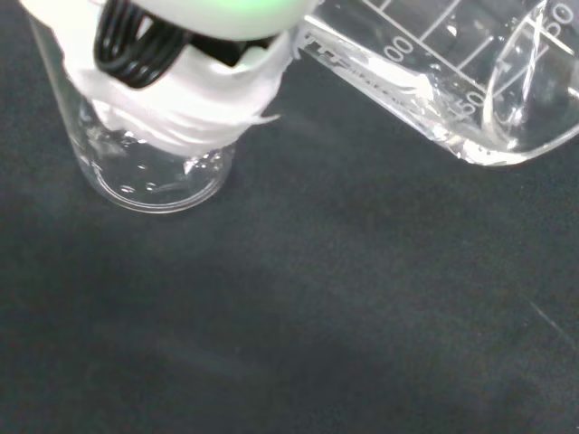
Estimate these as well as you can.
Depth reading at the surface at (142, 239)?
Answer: roughly 216mm
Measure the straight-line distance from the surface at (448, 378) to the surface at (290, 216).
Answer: roughly 88mm
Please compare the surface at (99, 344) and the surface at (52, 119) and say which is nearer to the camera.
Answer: the surface at (99, 344)
